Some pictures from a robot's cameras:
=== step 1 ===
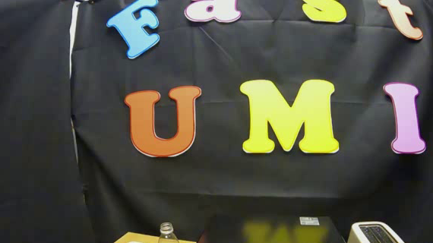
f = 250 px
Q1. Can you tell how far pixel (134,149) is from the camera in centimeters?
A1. About 89.3 cm.

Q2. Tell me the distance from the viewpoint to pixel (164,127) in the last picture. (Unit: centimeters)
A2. About 89.0 cm.

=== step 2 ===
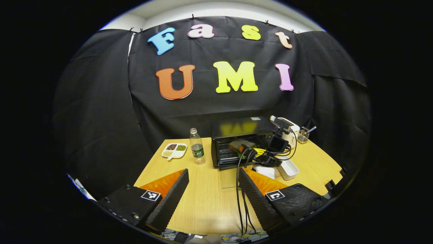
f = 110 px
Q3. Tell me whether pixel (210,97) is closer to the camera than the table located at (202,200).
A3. No.

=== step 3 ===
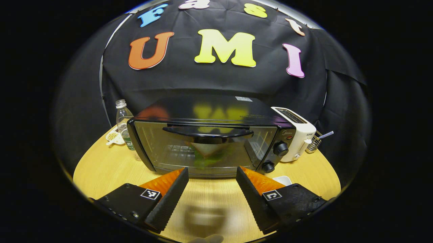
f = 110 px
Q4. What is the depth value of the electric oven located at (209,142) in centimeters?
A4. About 14.3 cm.

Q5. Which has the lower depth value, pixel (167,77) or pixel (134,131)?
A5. Pixel (134,131).

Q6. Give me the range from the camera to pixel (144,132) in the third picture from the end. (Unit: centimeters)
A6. About 89.8 cm.

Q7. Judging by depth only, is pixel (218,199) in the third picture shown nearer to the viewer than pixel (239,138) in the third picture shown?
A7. No.

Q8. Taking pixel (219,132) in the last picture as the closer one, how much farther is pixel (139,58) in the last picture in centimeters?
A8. About 25.5 cm.

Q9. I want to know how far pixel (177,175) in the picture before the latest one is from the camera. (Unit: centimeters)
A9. About 11.9 cm.

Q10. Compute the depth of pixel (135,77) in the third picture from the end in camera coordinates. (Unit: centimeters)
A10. About 93.0 cm.

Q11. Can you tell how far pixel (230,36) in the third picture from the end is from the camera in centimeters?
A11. About 88.3 cm.

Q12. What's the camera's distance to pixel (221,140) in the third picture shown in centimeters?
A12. About 14.3 cm.

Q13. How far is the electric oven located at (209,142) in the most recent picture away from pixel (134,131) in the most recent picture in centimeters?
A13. About 14.1 cm.

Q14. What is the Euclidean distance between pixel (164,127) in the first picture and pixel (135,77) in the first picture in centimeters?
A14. About 26.9 cm.

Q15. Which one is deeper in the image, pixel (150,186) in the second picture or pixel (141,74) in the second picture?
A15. Pixel (141,74) in the second picture.

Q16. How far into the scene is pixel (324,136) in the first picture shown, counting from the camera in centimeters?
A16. About 79.7 cm.

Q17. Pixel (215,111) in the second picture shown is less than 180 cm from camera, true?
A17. Yes.

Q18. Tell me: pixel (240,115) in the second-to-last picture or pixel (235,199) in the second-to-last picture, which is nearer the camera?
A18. Pixel (235,199) in the second-to-last picture.

